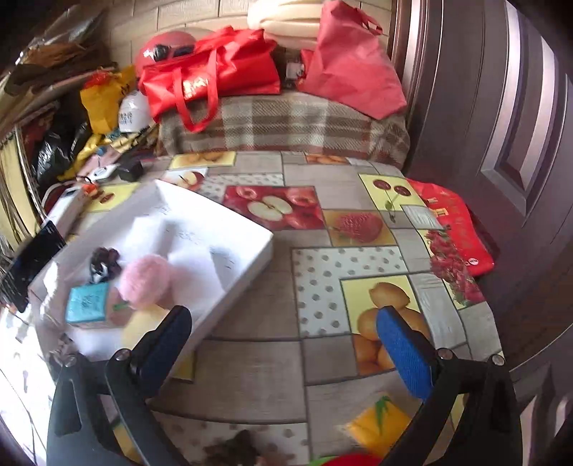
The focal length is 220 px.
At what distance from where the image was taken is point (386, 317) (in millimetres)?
97

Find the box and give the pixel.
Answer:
(251, 257)

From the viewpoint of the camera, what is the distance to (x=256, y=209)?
34.4 centimetres

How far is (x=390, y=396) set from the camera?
0.16 m

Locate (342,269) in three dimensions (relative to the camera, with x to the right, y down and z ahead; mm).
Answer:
(73, 33, 269)

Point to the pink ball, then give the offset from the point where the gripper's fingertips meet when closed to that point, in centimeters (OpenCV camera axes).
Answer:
(145, 279), offset (-12.4, -0.4, 3.6)

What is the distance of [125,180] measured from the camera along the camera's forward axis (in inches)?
15.94

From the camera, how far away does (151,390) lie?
0.06 metres

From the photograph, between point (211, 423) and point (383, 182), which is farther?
point (383, 182)

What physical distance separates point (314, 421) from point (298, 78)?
78.7cm

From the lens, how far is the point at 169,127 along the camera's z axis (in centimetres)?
52.7

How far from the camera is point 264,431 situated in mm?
139

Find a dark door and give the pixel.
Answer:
(501, 144)

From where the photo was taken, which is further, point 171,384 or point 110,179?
point 110,179

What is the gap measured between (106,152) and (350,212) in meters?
0.81

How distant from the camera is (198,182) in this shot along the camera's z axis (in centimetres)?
39.6

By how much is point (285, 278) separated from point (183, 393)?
171mm

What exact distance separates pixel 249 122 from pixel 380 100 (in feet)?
1.13

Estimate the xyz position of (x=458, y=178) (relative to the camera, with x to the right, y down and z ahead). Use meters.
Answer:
(0.557, -0.204, 0.520)

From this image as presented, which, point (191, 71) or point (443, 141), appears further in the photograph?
point (443, 141)
